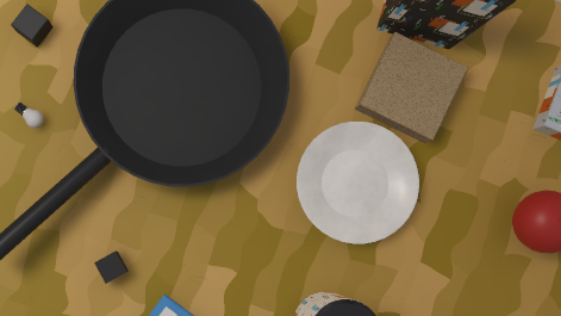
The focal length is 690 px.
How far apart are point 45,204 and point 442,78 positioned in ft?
1.527

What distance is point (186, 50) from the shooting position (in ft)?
2.661

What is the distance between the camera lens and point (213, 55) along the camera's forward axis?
32.08 inches

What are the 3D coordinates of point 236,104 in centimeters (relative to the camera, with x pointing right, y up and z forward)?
(-5.2, 6.2, 81.2)

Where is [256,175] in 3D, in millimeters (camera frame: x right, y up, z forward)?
(-28, -21, 809)

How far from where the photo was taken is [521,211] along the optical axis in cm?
80.4

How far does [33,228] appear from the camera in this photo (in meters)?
0.710

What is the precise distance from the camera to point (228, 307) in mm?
786

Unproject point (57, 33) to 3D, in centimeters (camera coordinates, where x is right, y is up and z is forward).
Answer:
(-26.1, 14.6, 79.7)

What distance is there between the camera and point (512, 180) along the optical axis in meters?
0.849

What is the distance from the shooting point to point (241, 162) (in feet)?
2.520

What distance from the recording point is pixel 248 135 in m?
0.804

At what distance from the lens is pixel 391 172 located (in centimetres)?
82.4
